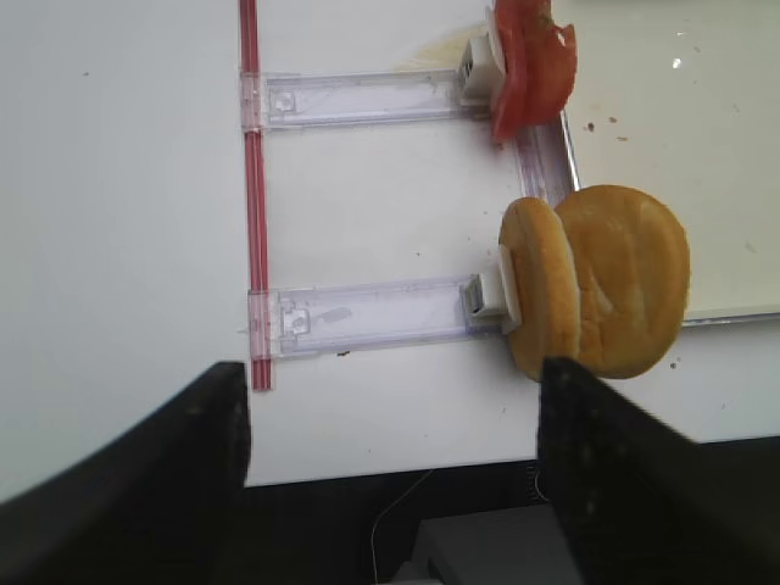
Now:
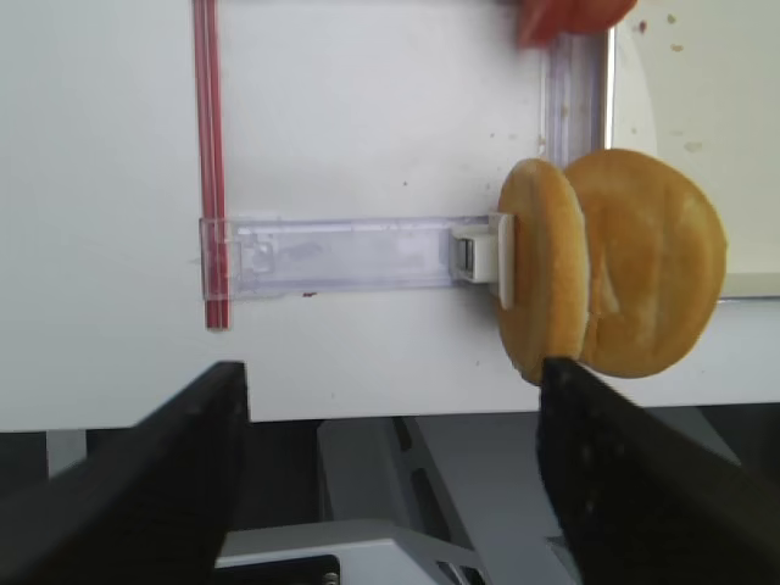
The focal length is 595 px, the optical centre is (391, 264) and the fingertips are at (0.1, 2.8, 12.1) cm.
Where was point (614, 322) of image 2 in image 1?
[611, 320]
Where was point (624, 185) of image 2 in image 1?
[593, 209]
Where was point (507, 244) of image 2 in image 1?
[508, 272]
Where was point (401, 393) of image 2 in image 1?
[432, 445]
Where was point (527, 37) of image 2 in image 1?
[498, 127]
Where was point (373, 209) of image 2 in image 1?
[393, 276]
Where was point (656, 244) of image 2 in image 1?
[627, 243]
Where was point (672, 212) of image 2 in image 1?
[633, 215]
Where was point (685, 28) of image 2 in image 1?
[625, 125]
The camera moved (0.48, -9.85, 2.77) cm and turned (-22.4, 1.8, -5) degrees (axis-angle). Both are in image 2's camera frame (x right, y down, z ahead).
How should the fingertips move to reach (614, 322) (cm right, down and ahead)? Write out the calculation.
Match in image 1: (611, 320)
Lens distortion: small
With the camera's turn undone = (611, 320) rotated by (22.4, -1.8, 5) degrees = (602, 102)
Shift in y = 102 - 322 = -220 px
Pixels from centre = 102 - 264 = -162 px
Depth = (focal length · move down - pixels from centre · move ahead) / shift = (595 · (-9.85) - (-162) · 2.77) / (-220) = (-5860.75 - (-448.74)) / (-220) = -5412.01 / (-220) = 24.6 cm
Right of the camera = (x - centre x) · depth / focal length = (614 - 391) · 24.6 / 595 = 9.2 cm
Down from the camera = (y - centre y) · depth / focal length = (322 - 264) · 24.6 / 595 = 2.4 cm
From the fingertips = (right, down, depth) - fingertips = (9.2, 2.4, 24.6) - (0.1, 2.8, 12.1) = (9.1, -0.4, 12.5) cm
Between the fingers? no
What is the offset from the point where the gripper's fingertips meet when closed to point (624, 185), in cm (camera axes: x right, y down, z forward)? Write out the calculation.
Match in image 1: (593, 209)
Lens distortion: small
With the camera's turn undone = (593, 209) rotated by (22.4, -1.8, 5) degrees = (610, -25)
Shift in y = -25 - 185 = -210 px
Pixels from centre = -25 - 264 = -289 px
Depth = (focal length · move down - pixels from centre · move ahead) / shift = (595 · (-9.85) - (-289) · 2.77) / (-210) = (-5860.75 - (-800.53)) / (-210) = -5060.22 / (-210) = 24.1 cm
Right of the camera = (x - centre x) · depth / focal length = (624 - 391) · 24.1 / 595 = 9.4 cm
Down from the camera = (y - centre y) · depth / focal length = (185 - 264) · 24.1 / 595 = -3.2 cm
From the fingertips = (right, down, depth) - fingertips = (9.4, -3.2, 24.1) - (0.1, 2.8, 12.1) = (9.3, -6.0, 12.0) cm
Between the fingers? no
